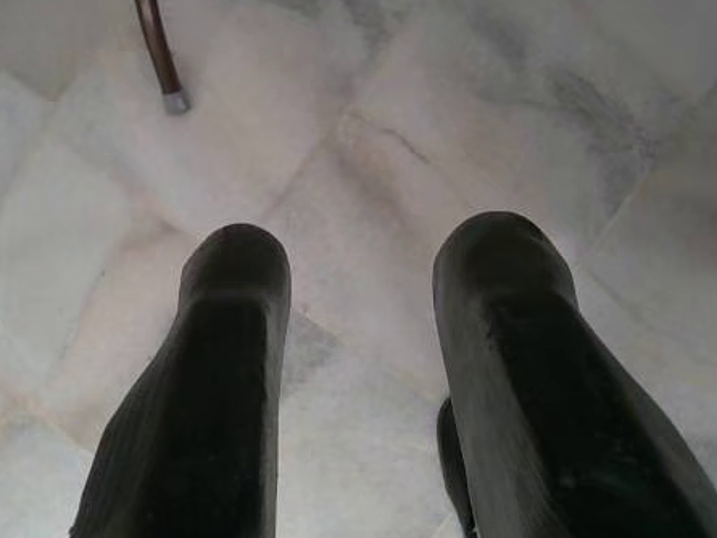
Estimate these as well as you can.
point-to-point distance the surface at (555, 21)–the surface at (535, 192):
17 cm
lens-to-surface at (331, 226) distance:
64 cm
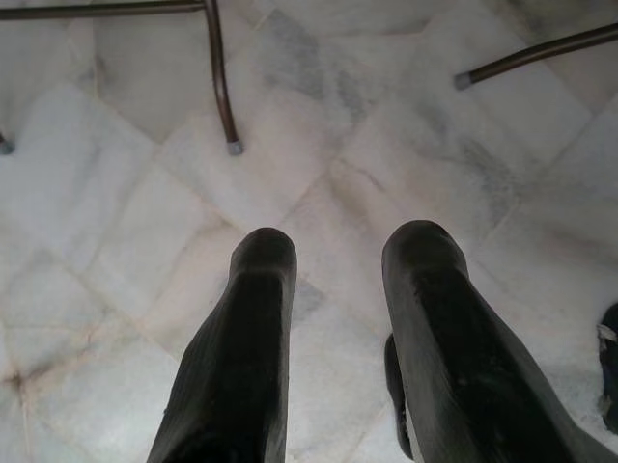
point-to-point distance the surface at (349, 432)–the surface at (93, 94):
76 cm
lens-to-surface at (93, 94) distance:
74 cm
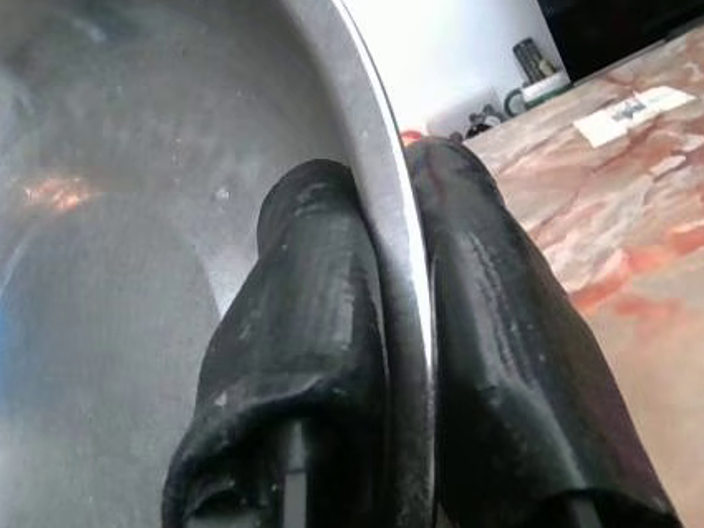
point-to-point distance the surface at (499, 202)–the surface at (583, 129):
71 cm
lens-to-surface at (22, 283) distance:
17 cm
